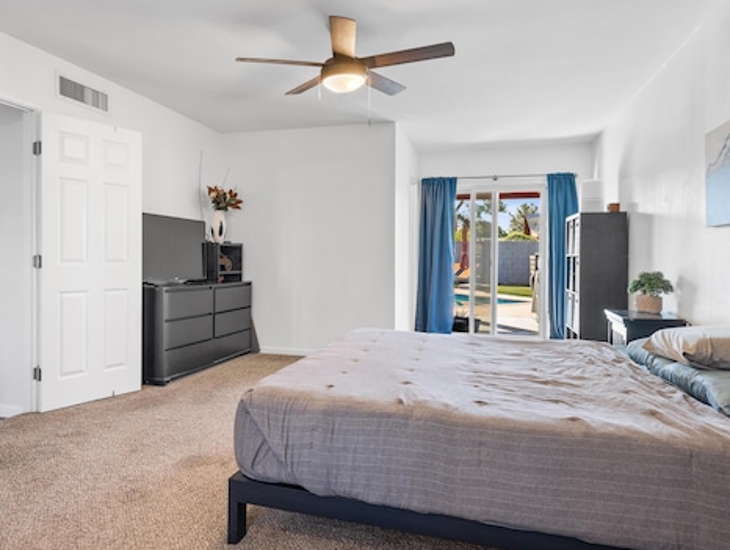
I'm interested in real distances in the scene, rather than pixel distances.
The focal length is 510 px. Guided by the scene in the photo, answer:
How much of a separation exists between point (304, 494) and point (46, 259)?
272 cm

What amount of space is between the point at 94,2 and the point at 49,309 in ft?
6.76

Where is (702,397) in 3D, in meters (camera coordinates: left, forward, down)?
(-1.24, 2.04, 0.45)

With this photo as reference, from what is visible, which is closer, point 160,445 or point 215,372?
point 160,445

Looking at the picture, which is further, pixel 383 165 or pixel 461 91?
pixel 383 165

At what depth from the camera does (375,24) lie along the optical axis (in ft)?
10.5

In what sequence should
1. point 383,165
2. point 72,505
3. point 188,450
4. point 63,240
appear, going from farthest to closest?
point 383,165
point 63,240
point 188,450
point 72,505

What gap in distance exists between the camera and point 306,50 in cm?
357

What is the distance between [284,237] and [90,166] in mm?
2484

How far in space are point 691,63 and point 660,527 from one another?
10.5 feet

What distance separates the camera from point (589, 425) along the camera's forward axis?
66.6 inches

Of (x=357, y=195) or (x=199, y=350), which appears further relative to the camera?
(x=357, y=195)

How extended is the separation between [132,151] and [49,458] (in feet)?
8.25

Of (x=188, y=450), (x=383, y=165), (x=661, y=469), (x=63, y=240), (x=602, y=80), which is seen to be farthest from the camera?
(x=383, y=165)

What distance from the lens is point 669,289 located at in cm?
374

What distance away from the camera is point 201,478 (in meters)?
2.47

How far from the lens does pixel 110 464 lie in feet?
8.44

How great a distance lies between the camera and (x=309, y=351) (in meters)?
5.80

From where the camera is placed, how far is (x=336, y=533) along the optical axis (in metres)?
2.03

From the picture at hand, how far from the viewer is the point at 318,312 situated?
578 centimetres

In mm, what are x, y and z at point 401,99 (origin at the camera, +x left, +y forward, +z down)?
(-327, 4787, -1650)

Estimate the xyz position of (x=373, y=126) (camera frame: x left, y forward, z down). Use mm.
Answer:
(-75, 5620, -1652)

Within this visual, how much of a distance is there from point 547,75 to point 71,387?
14.7 feet
